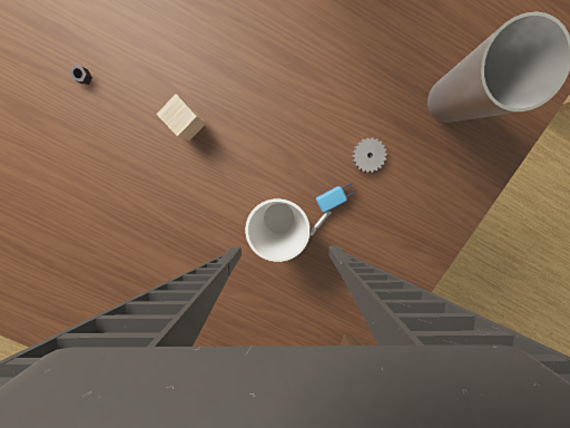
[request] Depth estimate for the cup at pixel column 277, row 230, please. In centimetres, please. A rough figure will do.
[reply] 33
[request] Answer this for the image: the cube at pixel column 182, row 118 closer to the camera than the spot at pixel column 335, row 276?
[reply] yes
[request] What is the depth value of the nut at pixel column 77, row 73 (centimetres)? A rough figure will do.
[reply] 29
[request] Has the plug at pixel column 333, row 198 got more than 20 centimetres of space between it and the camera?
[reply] yes
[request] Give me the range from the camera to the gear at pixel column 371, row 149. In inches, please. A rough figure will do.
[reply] 12
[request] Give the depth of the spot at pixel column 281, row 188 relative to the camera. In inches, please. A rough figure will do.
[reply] 13
